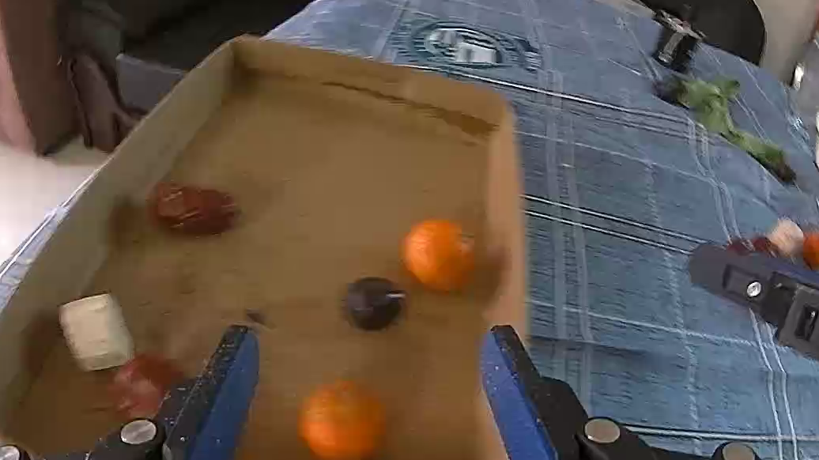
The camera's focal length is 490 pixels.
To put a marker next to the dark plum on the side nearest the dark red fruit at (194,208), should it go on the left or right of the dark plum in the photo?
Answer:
Left.
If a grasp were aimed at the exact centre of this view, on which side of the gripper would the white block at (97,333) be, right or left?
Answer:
Left.
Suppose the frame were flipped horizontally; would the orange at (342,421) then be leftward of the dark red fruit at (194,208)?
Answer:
Yes.
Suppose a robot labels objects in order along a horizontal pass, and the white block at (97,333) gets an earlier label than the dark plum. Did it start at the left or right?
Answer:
Left.
